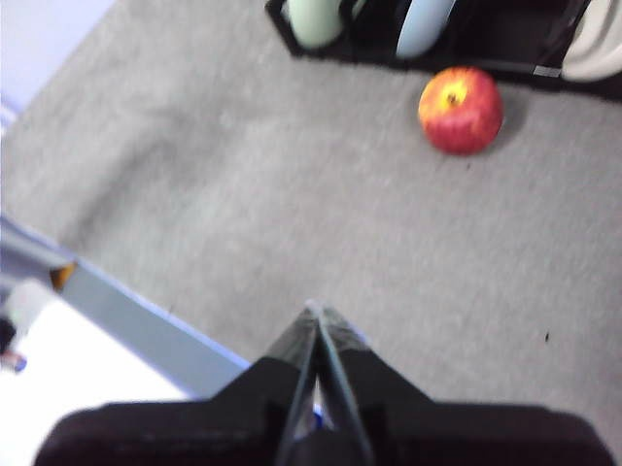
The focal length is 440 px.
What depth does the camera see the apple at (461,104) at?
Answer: I'd say 36.9 centimeters.
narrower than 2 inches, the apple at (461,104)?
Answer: No
